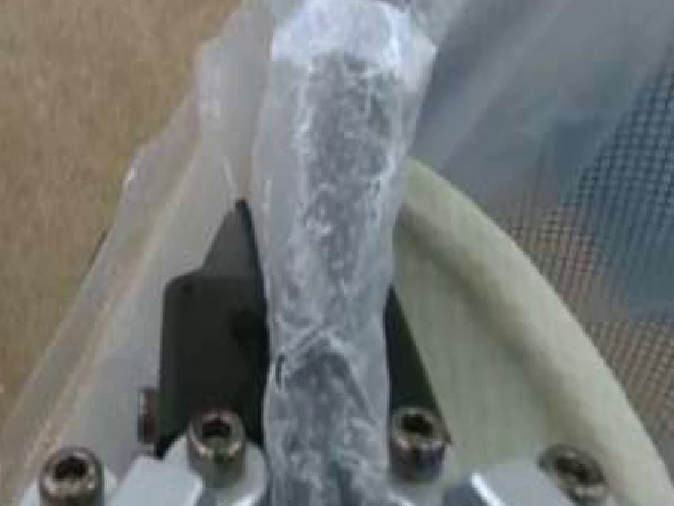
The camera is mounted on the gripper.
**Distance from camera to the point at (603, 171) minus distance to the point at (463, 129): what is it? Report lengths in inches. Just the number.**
1.2

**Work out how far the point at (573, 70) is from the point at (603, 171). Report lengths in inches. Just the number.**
1.5

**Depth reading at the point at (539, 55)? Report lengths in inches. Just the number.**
6.8

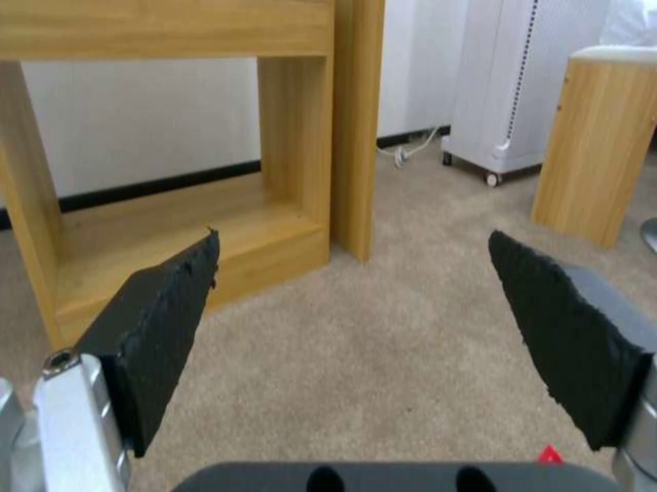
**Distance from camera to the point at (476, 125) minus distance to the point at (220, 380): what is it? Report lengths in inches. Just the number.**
29.9

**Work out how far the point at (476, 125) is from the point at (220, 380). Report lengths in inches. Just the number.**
47.9

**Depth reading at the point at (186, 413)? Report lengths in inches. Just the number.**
20.8

